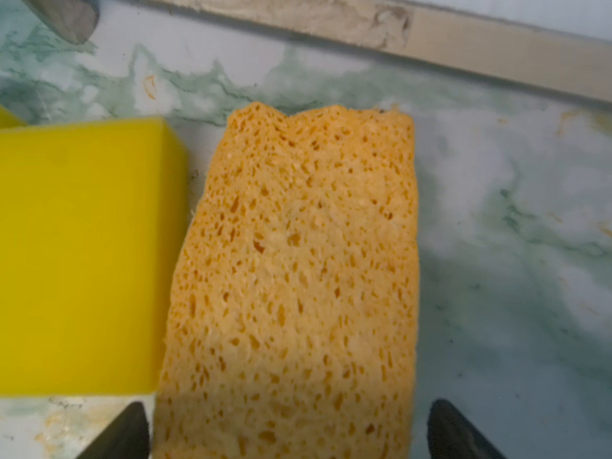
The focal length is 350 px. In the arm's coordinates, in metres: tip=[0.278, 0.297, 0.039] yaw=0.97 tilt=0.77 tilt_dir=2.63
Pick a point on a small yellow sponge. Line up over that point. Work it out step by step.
Small yellow sponge: pixel (73, 220)
Going straight down, the gripper lands at: (282, 418)
Offset right in the image ≈ -0.071 m
Offset up in the image ≈ 0.053 m
Image right, in the arm's axes = (cos(yaw), sin(yaw)) = (cos(0.97), sin(0.97)) = (0.565, 0.825)
Image up, in the arm's axes = (-sin(yaw), cos(yaw)) = (-0.825, 0.565)
Move = offset right × image right + offset up × image up = -0.071 × (0.565, 0.825) + 0.053 × (-0.825, 0.565) = (-0.084, -0.029) m
Target = tip + move = (0.278, 0.297) + (-0.084, -0.029) = (0.194, 0.268) m
Length of the move = √((-0.084)² + (-0.029)²) = 0.089 m
Lined up to begin with (within 0.02 m)? 0.089 ≥ 0.02, so no
